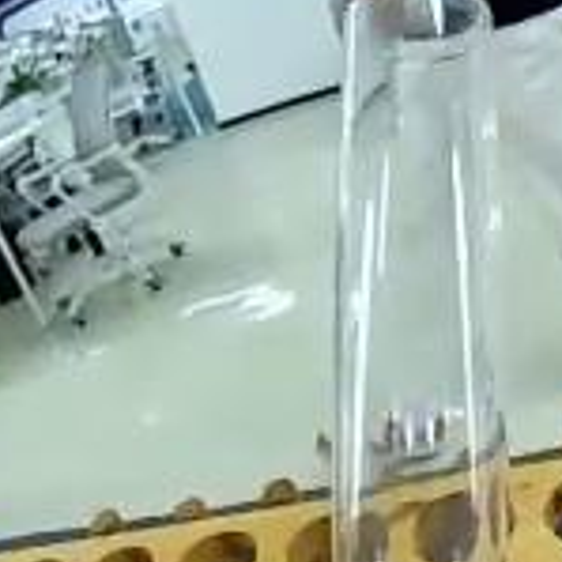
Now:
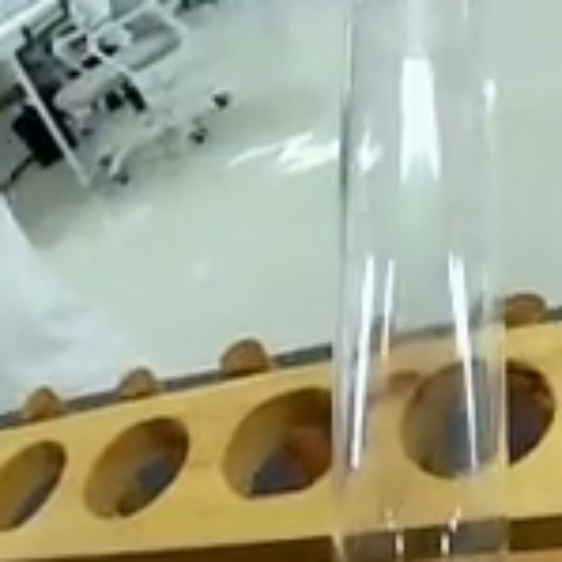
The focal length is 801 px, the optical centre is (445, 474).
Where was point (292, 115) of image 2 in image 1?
[247, 266]
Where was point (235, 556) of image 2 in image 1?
out of view
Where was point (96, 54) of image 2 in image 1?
[58, 194]
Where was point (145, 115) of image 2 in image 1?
[103, 259]
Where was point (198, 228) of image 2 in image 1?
[152, 375]
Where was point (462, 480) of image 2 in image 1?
out of view
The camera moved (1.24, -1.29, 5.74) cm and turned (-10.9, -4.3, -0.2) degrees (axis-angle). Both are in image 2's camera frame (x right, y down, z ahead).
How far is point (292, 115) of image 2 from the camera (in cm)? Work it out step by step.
In image 1: (247, 266)
Lens distortion: too large to triangulate
Depth: about 256.5 cm
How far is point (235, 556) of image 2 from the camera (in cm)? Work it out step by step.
In image 1: out of view, so can't triangulate
Depth: about 11.4 cm
